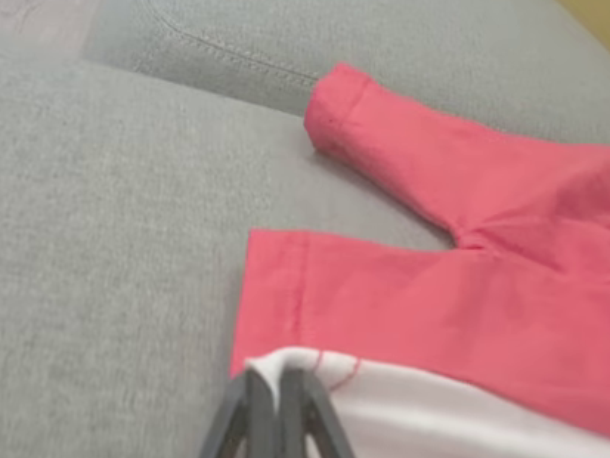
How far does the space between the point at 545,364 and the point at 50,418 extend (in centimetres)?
13.7

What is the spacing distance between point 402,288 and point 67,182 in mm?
115

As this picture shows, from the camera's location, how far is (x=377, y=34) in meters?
0.583

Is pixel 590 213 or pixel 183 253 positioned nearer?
pixel 183 253

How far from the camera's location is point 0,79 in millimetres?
296

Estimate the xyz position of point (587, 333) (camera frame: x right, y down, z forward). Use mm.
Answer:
(88, 33, 226)

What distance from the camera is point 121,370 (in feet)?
0.586

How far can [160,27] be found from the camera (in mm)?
532

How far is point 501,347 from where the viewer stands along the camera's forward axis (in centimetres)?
21.4

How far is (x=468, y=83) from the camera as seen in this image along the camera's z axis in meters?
0.589

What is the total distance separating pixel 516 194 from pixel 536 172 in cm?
2.2

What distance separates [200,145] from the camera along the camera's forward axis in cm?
29.8

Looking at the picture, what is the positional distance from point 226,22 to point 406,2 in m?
0.185

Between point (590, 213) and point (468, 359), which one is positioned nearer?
point (468, 359)

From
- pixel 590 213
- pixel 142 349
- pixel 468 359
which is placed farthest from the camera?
pixel 590 213

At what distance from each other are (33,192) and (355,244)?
0.343 feet

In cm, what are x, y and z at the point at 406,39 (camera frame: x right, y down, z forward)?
(7.9, -14.7, 59.6)

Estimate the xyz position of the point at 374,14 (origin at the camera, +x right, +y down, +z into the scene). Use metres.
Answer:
(0.054, -0.169, 0.605)

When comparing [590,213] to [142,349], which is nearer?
[142,349]

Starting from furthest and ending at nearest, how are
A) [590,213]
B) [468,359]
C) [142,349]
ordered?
[590,213] → [468,359] → [142,349]

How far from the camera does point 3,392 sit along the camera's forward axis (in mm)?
162

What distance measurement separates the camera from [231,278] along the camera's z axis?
22.5 cm

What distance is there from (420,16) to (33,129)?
0.436m
